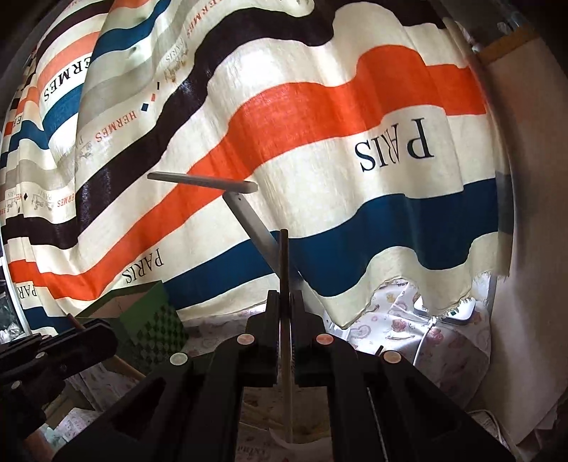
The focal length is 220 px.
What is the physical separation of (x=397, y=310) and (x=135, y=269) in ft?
1.645

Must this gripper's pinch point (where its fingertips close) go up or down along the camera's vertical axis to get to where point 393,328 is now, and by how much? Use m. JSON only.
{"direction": "down", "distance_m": 0.092}

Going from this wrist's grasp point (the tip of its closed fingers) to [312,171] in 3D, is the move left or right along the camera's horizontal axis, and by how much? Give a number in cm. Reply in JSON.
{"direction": "right", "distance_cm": 2.4}

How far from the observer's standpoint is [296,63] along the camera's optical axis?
16.6 centimetres

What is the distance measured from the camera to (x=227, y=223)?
0.316 metres

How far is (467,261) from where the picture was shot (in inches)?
5.98

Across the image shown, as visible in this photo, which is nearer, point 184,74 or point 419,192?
point 419,192

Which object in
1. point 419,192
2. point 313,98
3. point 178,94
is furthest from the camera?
point 178,94

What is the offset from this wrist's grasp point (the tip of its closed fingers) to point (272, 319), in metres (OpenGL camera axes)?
(-0.006, 0.001, 0.037)

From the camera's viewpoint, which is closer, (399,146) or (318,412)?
(399,146)

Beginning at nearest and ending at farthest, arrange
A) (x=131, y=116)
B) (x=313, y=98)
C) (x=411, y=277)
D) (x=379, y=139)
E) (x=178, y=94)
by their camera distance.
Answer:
(x=313, y=98)
(x=379, y=139)
(x=411, y=277)
(x=178, y=94)
(x=131, y=116)

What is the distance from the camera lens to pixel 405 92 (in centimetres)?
12.7

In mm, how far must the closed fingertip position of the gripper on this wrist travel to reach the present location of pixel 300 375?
65

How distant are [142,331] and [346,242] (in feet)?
1.034

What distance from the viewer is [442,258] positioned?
15.3cm

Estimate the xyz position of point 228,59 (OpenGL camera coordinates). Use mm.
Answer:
(-58, 186, -164)

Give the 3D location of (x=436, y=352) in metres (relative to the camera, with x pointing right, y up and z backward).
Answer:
(0.213, -0.157, -0.218)

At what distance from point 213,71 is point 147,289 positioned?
0.380 metres

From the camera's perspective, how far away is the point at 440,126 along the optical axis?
12.6 centimetres

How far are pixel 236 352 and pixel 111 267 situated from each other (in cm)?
41.4

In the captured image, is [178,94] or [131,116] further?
[131,116]

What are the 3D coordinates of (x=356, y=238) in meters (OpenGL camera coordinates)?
(0.072, 0.001, -0.209)

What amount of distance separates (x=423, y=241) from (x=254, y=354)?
170mm

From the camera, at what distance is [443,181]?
0.450ft

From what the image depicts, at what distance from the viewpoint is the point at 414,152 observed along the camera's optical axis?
14.3 cm

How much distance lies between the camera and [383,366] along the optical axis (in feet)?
0.205

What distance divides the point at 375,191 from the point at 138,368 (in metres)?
0.432
